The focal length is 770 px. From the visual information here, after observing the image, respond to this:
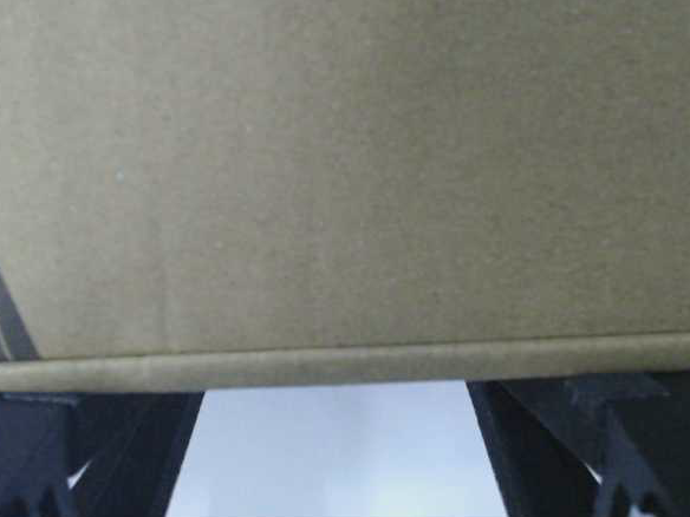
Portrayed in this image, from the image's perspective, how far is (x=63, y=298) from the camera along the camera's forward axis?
0.295 feet

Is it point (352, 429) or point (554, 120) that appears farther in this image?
point (352, 429)

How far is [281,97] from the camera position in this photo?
0.08 meters

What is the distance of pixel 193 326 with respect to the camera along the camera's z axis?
0.09 meters

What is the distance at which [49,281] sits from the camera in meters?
0.09

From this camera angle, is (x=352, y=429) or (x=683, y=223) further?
(x=352, y=429)

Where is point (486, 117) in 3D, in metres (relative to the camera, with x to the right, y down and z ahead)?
(0.015, -0.015, 0.082)

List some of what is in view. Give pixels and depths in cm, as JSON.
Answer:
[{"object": "box", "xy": [333, 154], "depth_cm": 8.3}]

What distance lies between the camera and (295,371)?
0.301 feet

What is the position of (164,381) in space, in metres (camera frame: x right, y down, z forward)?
(-0.022, 0.015, 0.092)

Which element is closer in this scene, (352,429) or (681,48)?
(681,48)

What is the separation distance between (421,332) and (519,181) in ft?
0.07

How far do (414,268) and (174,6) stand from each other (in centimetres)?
3.8

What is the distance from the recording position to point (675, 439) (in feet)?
0.27

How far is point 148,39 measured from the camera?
0.08 m

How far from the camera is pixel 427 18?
77mm

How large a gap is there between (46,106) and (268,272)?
30 mm

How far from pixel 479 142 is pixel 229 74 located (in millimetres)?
27
